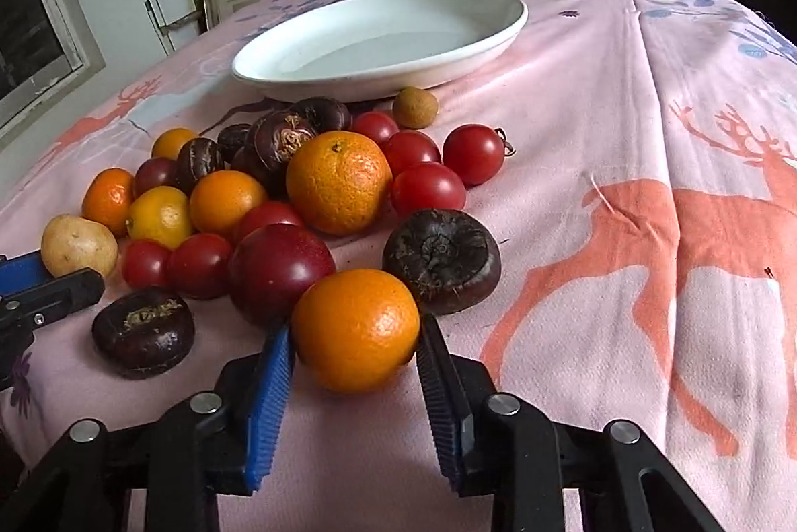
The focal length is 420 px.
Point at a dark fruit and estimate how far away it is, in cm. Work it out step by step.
Pixel: (442, 261)
Edges: (406, 217), (482, 300)
Apparent span = sqrt((482 - 406)**2 + (300 - 217)**2) = 113 px
True span ~ 4.0 cm
Depth = focal length * true span / apparent span = 420 * 4.0 / 113 = 14.9 cm
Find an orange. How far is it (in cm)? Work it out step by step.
Pixel: (356, 322)
Edges: (299, 359), (414, 301)
Apparent span = sqrt((414 - 299)**2 + (359 - 301)**2) = 129 px
True span ~ 3.6 cm
Depth = focal length * true span / apparent span = 420 * 3.6 / 129 = 11.7 cm
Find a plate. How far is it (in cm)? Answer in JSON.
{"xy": [374, 87], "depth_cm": 24.2}
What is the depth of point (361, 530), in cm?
8.5
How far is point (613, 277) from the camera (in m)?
0.13
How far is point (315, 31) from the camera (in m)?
0.41
